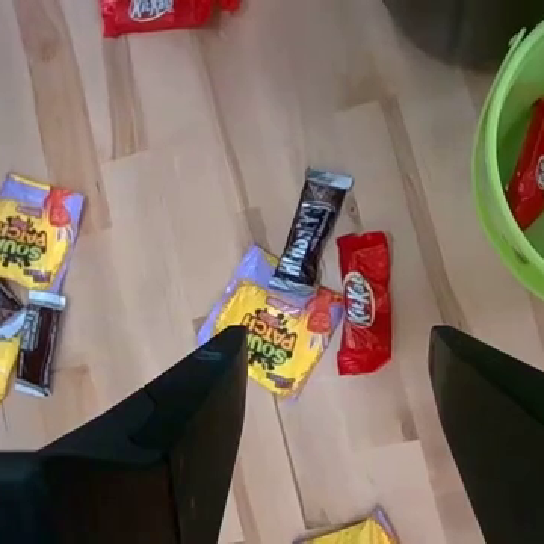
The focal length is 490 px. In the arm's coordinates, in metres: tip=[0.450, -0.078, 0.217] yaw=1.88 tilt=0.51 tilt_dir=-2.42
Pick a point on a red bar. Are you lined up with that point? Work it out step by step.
Red bar: pixel (363, 304)
Going straight down, the gripper lands at: (393, 332)
Gap right in the image: about -0.019 m
Gap up in the image: about 0.017 m
Image right, in the arm's axes = (cos(yaw), sin(yaw)) = (cos(1.88), sin(1.88)) = (-0.304, 0.953)
Image up, in the arm's axes = (-sin(yaw), cos(yaw)) = (-0.953, -0.304)
Move = gap right * image right + gap up * image up = -0.019 * (-0.304, 0.953) + 0.017 * (-0.953, -0.304) = (-0.010, -0.023) m
Goal = tip + move = (0.450, -0.078) + (-0.010, -0.023) = (0.440, -0.101) m
Length of the move = sqrt((-0.010)^2 + (-0.023)^2) = 0.025 m
Lined up (within 0.02 m)? 0.025 >= 0.02, so no
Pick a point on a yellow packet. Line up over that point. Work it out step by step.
Yellow packet: pixel (274, 346)
Going straight down, the gripper lands at: (393, 332)
Gap right in the image: about -0.079 m
Gap up in the image: about -0.010 m
Image right, in the arm's axes = (cos(yaw), sin(yaw)) = (cos(1.88), sin(1.88)) = (-0.304, 0.953)
Image up, in the arm's axes = (-sin(yaw), cos(yaw)) = (-0.953, -0.304)
Move = gap right * image right + gap up * image up = -0.079 * (-0.304, 0.953) + (-0.010) * (-0.953, -0.304) = (0.034, -0.072) m
Goal = tip + move = (0.450, -0.078) + (0.034, -0.072) = (0.484, -0.150) m
Length of the move = sqrt(0.034^2 + (-0.072)^2) = 0.080 m
Lined up already (within 0.02 m)? 0.080 >= 0.02, so no
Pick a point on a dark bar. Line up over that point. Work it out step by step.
Dark bar: pixel (315, 227)
Going straight down, the gripper lands at: (393, 332)
Gap right in the image: about -0.050 m
Gap up in the image: about 0.067 m
Image right, in the arm's axes = (cos(yaw), sin(yaw)) = (cos(1.88), sin(1.88)) = (-0.304, 0.953)
Image up, in the arm's axes = (-sin(yaw), cos(yaw)) = (-0.953, -0.304)
Move = gap right * image right + gap up * image up = -0.050 * (-0.304, 0.953) + 0.067 * (-0.953, -0.304) = (-0.049, -0.068) m
Goal = tip + move = (0.450, -0.078) + (-0.049, -0.068) = (0.401, -0.146) m
Length of the move = sqrt((-0.049)^2 + (-0.068)^2) = 0.084 m
Lined up already (within 0.02 m)? 0.084 >= 0.02, so no
